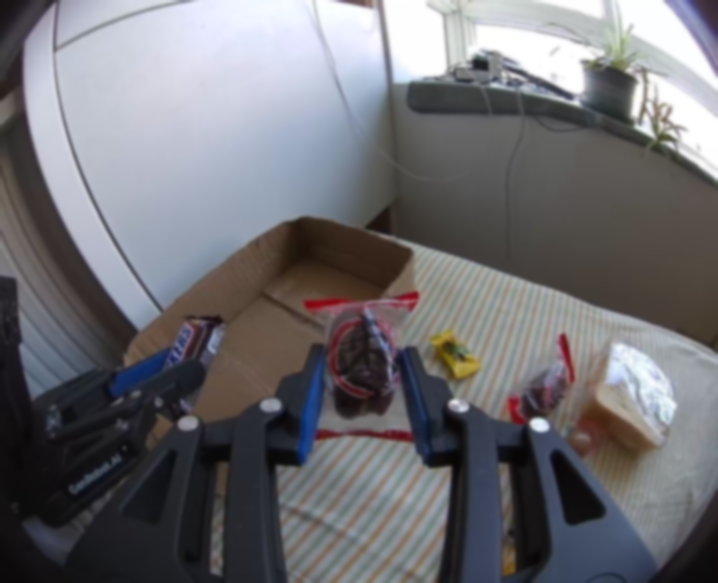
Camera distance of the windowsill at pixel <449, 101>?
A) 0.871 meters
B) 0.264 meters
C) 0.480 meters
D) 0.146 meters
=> C) 0.480 meters
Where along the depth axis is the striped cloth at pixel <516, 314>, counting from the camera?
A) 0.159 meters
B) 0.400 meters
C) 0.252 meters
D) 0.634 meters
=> C) 0.252 meters
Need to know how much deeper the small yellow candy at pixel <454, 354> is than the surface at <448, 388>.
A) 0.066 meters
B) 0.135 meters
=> B) 0.135 meters
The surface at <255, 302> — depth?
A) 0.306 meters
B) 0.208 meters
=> A) 0.306 meters
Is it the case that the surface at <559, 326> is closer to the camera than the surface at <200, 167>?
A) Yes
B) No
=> A) Yes
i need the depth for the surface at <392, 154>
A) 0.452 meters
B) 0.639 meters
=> B) 0.639 meters
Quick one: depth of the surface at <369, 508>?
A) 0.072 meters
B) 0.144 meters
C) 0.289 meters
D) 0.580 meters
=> B) 0.144 meters
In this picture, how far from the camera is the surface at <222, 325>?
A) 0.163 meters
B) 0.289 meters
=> A) 0.163 meters
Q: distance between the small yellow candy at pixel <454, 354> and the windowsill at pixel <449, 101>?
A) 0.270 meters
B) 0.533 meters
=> B) 0.533 meters
